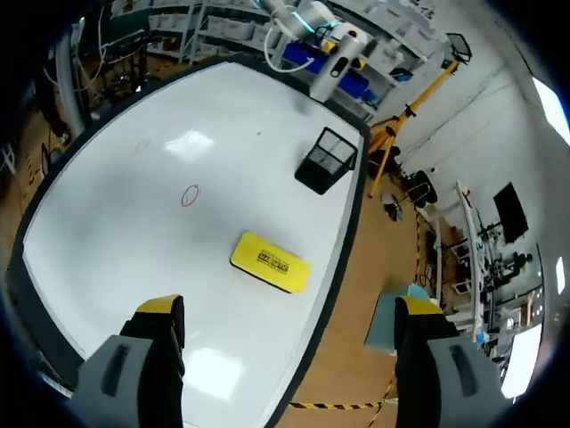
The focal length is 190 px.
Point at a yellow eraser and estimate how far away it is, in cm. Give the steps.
Location: (256, 256)
Edges: (237, 246), (307, 282)
Size in the image = √((307 − 237)² + (282 − 246)²) = 79 px
True size ≈ 11.0 cm
Depth = focal length × true size ÷ size in the image = 190 × 11.0 ÷ 79 = 26.5 cm
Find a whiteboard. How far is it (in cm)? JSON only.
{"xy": [141, 220], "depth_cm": 21.7}
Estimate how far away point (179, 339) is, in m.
0.064
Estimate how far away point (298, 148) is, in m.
0.412
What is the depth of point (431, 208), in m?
2.340
